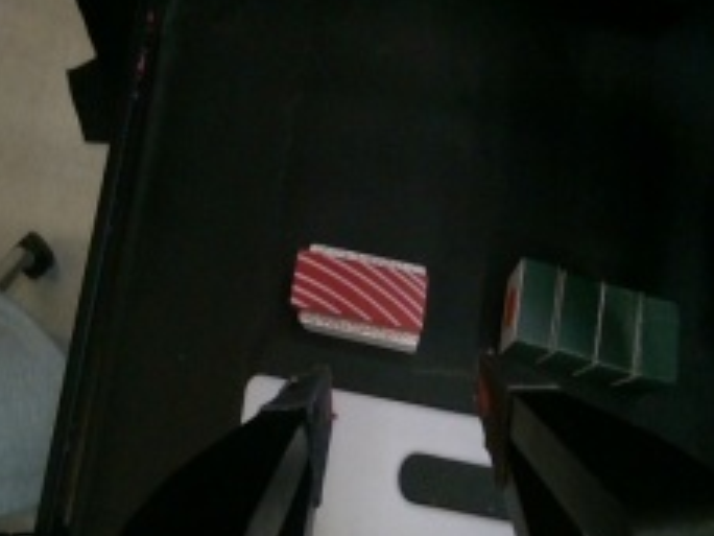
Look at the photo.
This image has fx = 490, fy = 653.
[request] Which direction, left or right from the camera's perspective, does the green block at 590,324 travel if someone pushes it directly toward the salmon sushi?
[reply] Left
[request] If you reflected this image in a mirror held along its side edge, would the reflection show the salmon sushi to the right or left of the green block at 590,324?
[reply] Right
